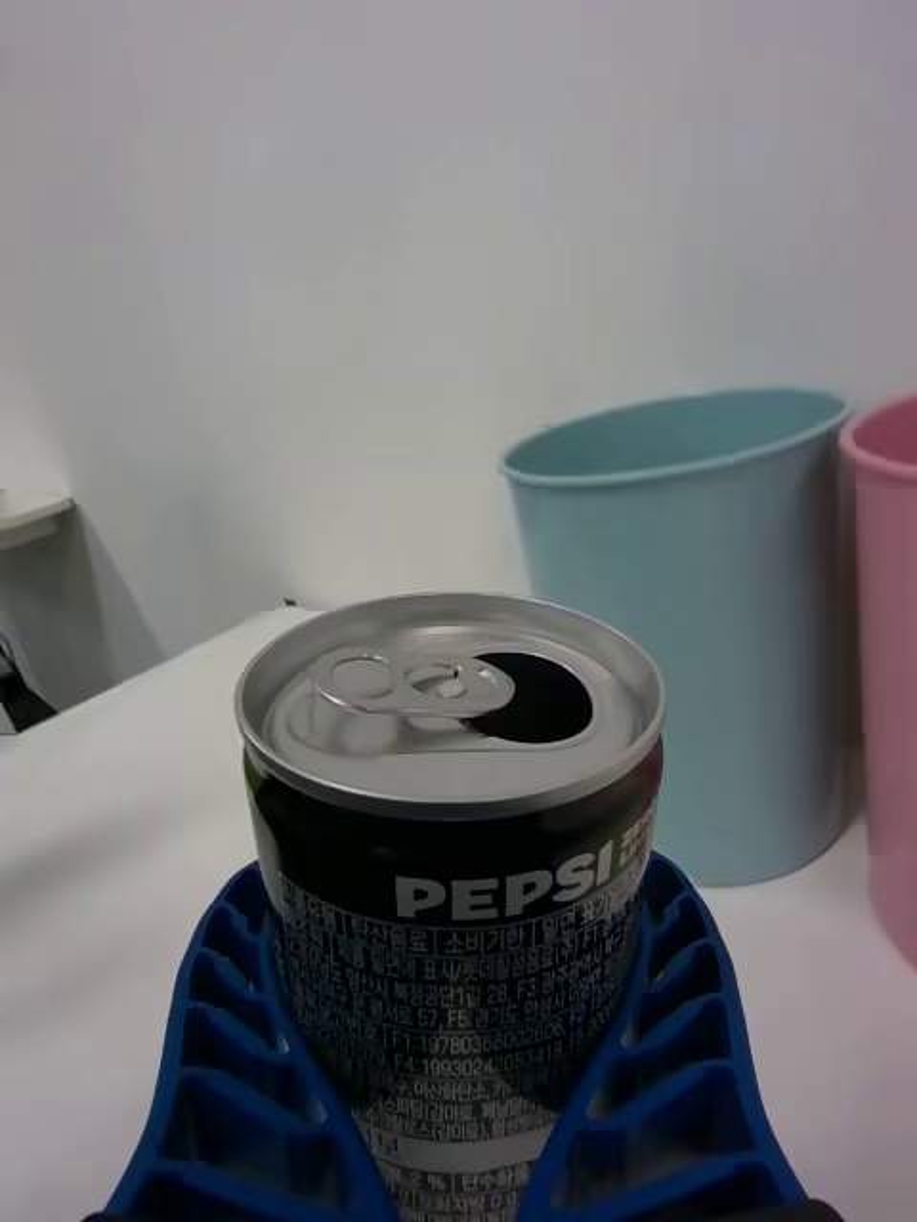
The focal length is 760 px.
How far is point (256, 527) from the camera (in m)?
0.920
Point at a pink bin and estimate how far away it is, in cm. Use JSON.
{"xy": [885, 669], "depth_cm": 27.6}
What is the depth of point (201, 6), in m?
0.598
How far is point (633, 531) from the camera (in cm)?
30.5
